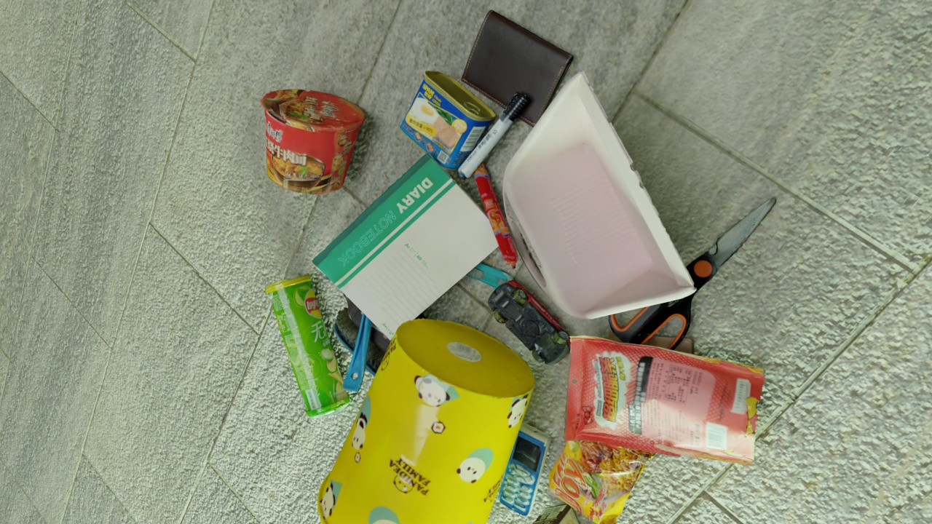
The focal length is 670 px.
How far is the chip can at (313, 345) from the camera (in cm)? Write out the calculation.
Opposite edges: (286, 279), (329, 413)
True size across the view ~ 21.8 cm
Apparent size = sqrt((329 - 286)**2 + (413 - 279)**2) = 141 px
Distance = focal length * true size / apparent size = 670 * 21.8 / 141 = 103.6 cm
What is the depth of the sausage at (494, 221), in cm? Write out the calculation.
Opposite edges: (478, 167), (514, 267)
True size across the view ~ 13.4 cm
Apparent size = sqrt((514 - 478)**2 + (267 - 167)**2) = 106 px
Distance = focal length * true size / apparent size = 670 * 13.4 / 106 = 84.7 cm
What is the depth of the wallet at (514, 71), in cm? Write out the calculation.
Opposite edges: (472, 46), (555, 93)
True size across the view ~ 11.4 cm
Apparent size = sqrt((555 - 472)**2 + (93 - 46)**2) = 95 px
Distance = focal length * true size / apparent size = 670 * 11.4 / 95 = 80.4 cm
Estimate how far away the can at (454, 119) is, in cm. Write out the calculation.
Opposite edges: (415, 94), (477, 144)
True size across the view ~ 10.0 cm
Apparent size = sqrt((477 - 415)**2 + (144 - 94)**2) = 80 px
Distance = focal length * true size / apparent size = 670 * 10.0 / 80 = 83.8 cm
